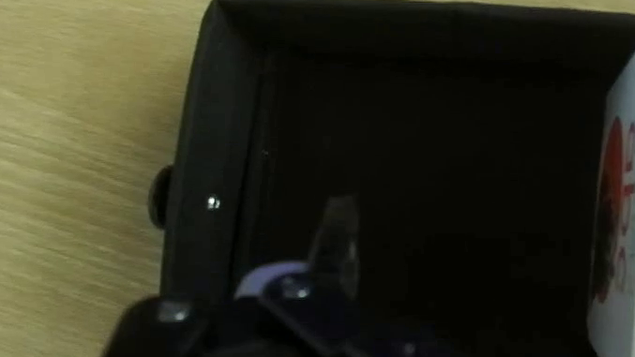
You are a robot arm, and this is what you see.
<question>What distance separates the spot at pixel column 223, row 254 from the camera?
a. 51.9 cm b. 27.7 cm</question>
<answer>b.</answer>
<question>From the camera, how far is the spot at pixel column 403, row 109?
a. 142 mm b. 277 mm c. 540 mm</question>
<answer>b.</answer>
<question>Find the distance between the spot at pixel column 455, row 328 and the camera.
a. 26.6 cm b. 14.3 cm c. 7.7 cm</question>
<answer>a.</answer>
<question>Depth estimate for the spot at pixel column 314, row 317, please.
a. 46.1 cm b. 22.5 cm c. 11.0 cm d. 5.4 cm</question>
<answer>c.</answer>
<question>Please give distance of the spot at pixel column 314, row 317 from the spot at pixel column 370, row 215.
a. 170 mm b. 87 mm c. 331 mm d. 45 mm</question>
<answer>a.</answer>
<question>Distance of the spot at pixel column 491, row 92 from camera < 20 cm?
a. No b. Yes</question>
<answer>a.</answer>
